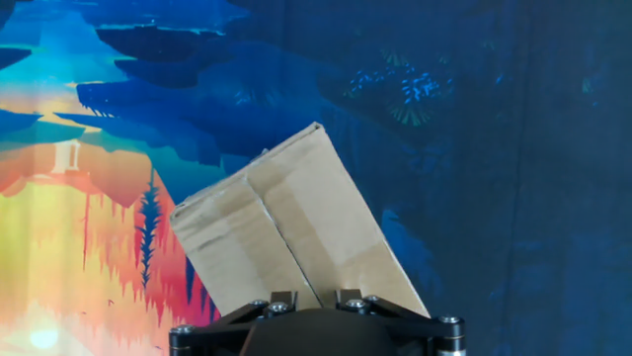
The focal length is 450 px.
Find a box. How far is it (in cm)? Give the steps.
Pixel: (277, 230)
Edge pixels: (218, 306), (372, 218)
Apparent size = sqrt((372 - 218)^2 + (306 - 218)^2) = 177 px
True size: about 9.5 cm
Distance = focal length * true size / apparent size = 450 * 9.5 / 177 = 24.2 cm
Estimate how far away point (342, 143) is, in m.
0.408
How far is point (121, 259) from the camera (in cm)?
41.7
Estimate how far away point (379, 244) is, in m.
0.238
